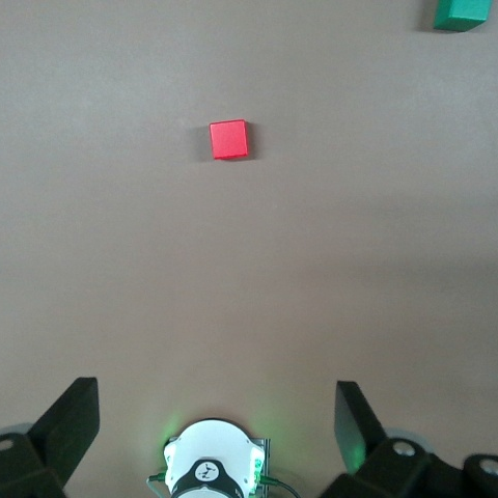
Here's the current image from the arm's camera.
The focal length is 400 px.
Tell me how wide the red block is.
4.9 centimetres or so.
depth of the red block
About 55.7 centimetres.
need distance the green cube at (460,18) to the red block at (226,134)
Approximately 33.7 centimetres.
